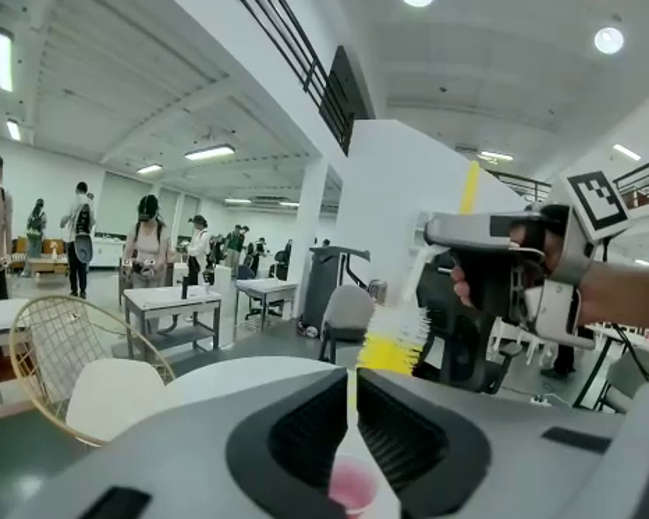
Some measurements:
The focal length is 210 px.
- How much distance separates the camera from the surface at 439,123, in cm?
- 572.3 centimetres.
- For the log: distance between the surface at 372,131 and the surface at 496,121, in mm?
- 4897 millimetres.
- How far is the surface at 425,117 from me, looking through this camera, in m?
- 5.706 metres.
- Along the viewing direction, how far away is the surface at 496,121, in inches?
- 179.9 inches.
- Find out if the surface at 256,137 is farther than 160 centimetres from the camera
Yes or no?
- Yes.
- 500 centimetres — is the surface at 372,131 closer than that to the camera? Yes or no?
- Yes.
